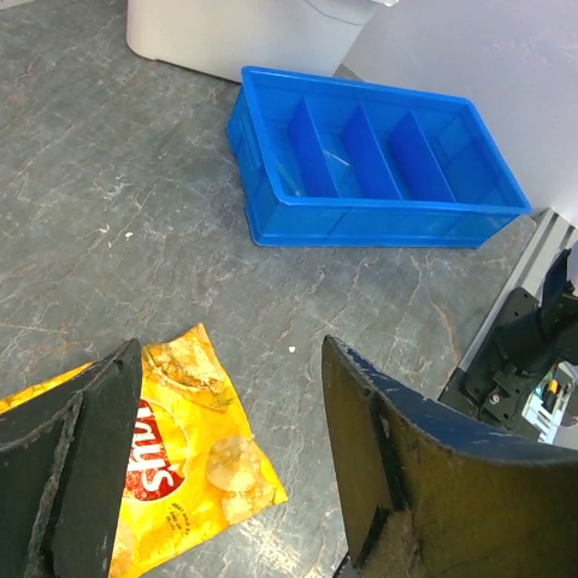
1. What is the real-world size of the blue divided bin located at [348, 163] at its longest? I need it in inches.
13.8 inches
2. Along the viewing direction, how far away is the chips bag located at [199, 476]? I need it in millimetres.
377 millimetres
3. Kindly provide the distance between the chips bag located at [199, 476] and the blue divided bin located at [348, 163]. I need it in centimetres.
44.7 centimetres
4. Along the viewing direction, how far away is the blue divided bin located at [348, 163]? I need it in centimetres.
63.2 centimetres
